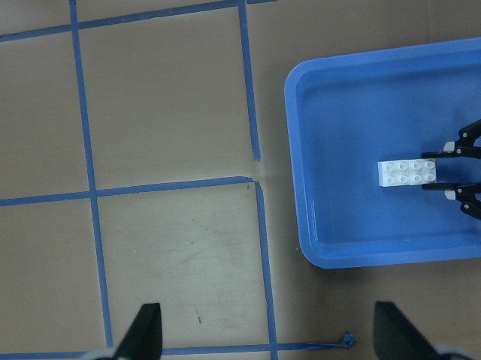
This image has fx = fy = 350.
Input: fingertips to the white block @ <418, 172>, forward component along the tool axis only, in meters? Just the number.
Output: 0.281
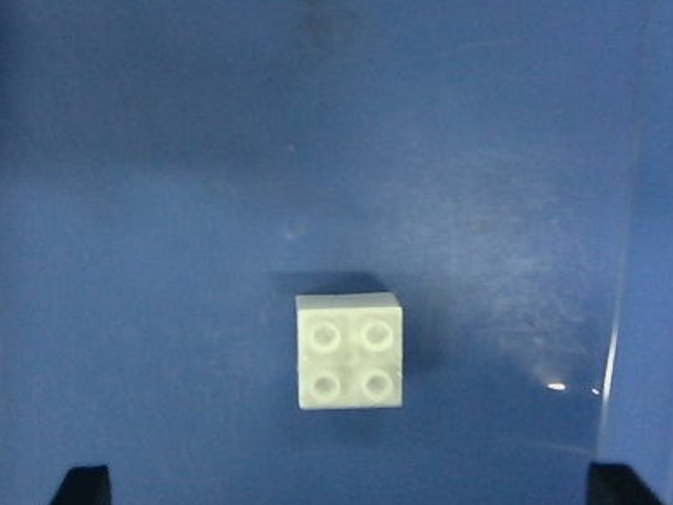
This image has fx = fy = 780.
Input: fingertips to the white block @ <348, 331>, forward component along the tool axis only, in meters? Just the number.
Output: 0.108
